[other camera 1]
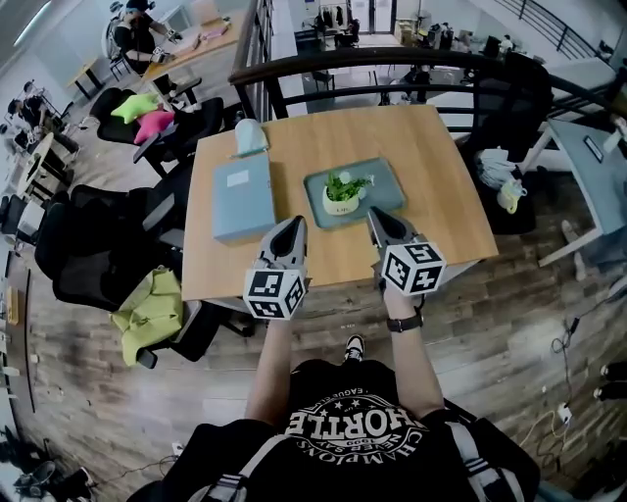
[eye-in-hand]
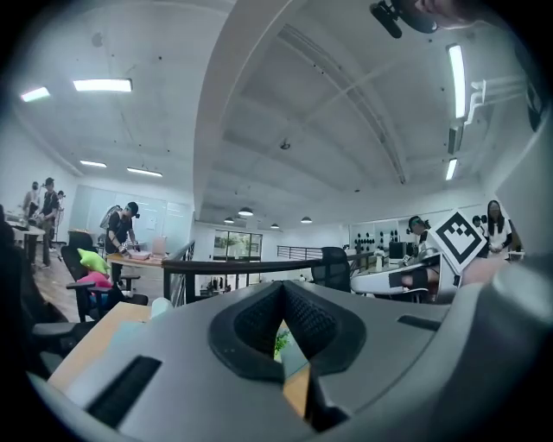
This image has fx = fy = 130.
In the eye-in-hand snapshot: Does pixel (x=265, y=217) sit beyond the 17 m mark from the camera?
No
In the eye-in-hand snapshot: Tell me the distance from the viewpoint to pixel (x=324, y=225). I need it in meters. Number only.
6.29
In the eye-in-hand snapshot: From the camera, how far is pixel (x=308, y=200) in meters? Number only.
6.51
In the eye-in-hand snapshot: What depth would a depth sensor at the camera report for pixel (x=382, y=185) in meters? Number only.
4.43
